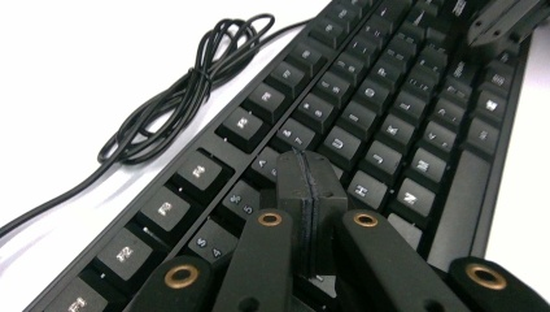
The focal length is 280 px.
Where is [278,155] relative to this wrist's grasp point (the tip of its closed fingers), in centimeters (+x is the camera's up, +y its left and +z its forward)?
(0.8, 0.8, 0.6)

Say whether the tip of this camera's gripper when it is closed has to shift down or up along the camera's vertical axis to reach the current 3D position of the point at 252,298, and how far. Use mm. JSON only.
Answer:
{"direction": "down", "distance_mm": 17}

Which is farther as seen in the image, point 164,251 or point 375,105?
point 375,105

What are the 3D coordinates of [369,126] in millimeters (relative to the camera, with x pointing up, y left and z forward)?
(14, -45, 134)

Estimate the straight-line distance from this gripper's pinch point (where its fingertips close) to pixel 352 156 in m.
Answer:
0.028

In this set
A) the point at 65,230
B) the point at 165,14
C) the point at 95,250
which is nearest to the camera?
the point at 95,250

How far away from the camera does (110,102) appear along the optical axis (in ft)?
0.499

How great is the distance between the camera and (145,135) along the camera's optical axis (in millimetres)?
139

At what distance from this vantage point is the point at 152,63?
0.555ft

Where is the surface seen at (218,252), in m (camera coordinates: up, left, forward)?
(-0.034, 0.020, 0.098)

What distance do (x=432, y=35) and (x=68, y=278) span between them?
0.722 feet

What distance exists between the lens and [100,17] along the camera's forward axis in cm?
18.5

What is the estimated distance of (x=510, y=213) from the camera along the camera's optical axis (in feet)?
0.465

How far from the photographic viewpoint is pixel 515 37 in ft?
0.515

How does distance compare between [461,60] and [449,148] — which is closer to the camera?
[449,148]

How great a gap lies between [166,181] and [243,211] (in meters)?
0.033

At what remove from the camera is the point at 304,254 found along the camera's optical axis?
7.8 cm

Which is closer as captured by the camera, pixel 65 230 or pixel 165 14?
pixel 65 230

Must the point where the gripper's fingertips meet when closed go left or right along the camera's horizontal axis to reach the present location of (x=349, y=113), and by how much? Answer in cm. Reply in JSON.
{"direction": "right", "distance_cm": 2.6}

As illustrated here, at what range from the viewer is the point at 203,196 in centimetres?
10.9

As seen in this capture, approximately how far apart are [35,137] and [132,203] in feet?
0.250

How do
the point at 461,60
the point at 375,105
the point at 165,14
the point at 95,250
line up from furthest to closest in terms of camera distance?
1. the point at 165,14
2. the point at 461,60
3. the point at 375,105
4. the point at 95,250

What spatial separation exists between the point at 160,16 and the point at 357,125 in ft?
0.505

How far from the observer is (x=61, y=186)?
0.127 meters

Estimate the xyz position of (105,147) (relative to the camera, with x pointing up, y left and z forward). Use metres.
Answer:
(0.004, 0.081, 0.134)

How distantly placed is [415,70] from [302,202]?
125 millimetres

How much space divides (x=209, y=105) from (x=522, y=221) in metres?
0.172
